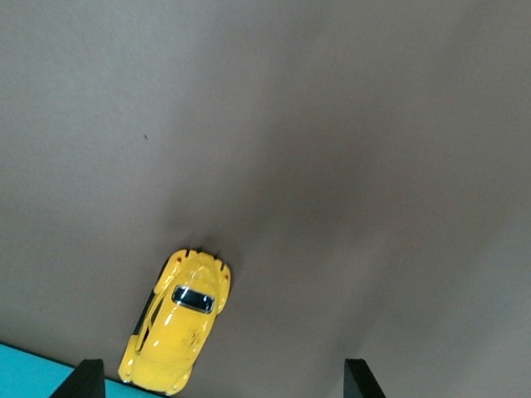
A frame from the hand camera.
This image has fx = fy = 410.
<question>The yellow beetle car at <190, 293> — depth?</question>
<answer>24.6 cm.</answer>
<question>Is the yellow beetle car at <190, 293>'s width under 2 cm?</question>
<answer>No.</answer>
